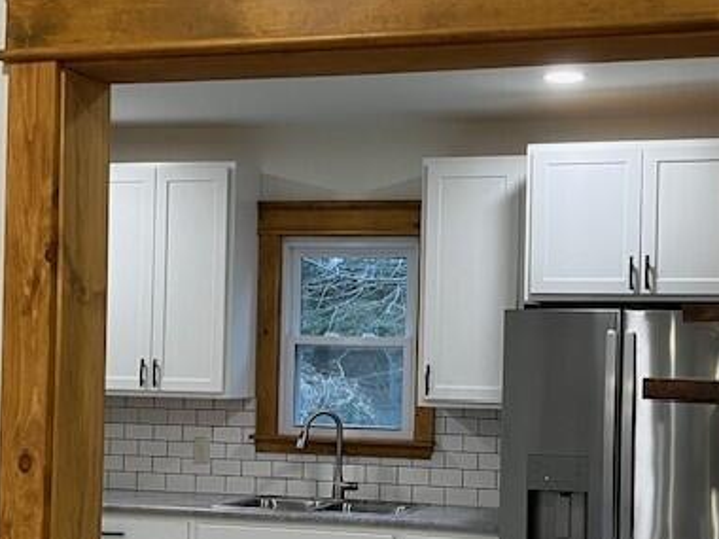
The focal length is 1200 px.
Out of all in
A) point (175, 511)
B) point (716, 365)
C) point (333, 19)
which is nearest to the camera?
point (333, 19)

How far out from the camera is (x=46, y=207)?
1.92 m

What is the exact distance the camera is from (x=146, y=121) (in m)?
5.39

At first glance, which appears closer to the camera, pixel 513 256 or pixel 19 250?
pixel 19 250

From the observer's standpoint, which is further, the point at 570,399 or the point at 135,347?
the point at 135,347

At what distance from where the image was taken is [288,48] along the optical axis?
71.7 inches

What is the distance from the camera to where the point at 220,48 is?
1845 millimetres

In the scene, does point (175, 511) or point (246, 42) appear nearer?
point (246, 42)

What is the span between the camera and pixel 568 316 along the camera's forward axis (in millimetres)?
4229

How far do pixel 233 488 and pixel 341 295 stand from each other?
98cm

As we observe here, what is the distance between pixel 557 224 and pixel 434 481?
4.17ft

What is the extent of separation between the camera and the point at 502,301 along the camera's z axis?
4.72m

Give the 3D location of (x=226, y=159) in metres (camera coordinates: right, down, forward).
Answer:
(-0.59, -0.49, 5.43)

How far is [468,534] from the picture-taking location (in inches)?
174

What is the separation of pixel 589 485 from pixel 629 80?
1.47 meters

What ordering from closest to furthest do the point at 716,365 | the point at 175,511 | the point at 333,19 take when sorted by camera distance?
the point at 333,19 → the point at 716,365 → the point at 175,511

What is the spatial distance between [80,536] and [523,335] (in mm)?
2560

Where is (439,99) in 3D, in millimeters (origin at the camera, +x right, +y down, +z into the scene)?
(313, -660, 4699)

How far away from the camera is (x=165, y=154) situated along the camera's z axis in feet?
18.1

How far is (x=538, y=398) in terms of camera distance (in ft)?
13.9

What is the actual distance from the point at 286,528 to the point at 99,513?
2.69 metres

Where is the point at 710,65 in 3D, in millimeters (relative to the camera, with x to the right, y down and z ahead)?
(1188, -691, 4063)

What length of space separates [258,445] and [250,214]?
1.02 meters
